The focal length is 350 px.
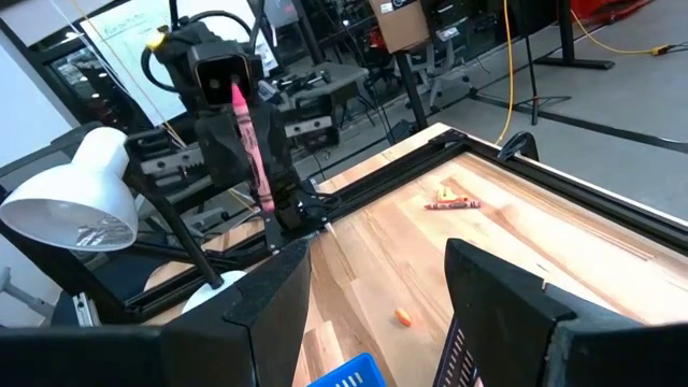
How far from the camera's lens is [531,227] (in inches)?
18.23

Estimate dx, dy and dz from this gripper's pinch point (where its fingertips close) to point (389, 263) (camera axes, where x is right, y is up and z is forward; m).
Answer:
(0.047, -0.085, 0.401)

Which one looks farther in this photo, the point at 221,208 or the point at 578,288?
the point at 221,208

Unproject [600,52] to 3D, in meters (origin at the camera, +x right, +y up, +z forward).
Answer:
(2.104, 1.189, 2.898)

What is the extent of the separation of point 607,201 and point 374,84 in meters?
3.41

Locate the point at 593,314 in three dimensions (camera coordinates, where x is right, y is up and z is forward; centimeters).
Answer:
(4.3, -2.2, 6.1)

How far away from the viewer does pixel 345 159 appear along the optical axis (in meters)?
3.06

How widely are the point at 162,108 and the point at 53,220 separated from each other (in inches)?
115.06

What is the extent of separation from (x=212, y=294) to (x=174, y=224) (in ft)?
0.44

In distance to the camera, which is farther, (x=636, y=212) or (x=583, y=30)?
(x=583, y=30)

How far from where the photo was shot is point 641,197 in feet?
4.97

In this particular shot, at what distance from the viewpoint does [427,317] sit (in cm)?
41.0

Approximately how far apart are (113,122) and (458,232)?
3506mm

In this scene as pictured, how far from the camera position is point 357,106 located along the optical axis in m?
3.64

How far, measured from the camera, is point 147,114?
9.642 ft

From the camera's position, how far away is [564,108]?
2405 mm

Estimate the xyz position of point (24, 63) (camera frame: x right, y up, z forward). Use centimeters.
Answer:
(-258.0, 102.0, 272.1)

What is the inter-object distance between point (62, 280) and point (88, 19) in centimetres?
295.0

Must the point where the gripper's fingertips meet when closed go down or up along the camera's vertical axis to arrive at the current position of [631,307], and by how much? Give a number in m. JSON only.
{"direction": "down", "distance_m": 0.092}

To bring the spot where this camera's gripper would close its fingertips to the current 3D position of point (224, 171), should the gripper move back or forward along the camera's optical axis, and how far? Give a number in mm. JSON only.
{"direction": "forward", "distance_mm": 191}

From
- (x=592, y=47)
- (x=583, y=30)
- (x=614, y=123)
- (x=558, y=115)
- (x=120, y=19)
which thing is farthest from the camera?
(x=583, y=30)

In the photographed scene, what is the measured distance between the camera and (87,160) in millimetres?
411

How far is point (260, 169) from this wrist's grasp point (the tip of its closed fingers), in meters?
0.17

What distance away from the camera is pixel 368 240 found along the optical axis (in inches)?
22.82

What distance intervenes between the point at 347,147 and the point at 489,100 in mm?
1307

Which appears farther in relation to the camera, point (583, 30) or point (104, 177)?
point (583, 30)

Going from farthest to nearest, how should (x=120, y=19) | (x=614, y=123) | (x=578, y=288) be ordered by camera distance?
(x=120, y=19) → (x=614, y=123) → (x=578, y=288)
